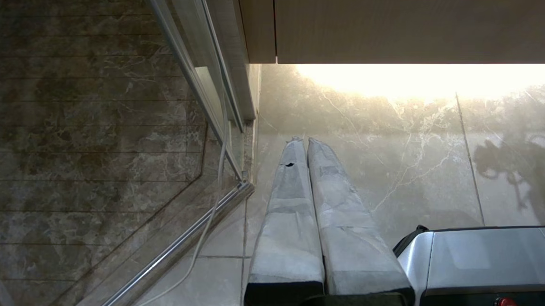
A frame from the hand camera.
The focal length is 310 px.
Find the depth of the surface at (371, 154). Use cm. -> 81.7 cm
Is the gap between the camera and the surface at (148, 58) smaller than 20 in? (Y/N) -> N
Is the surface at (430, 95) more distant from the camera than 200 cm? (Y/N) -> N
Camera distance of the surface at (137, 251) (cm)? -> 70.3 cm
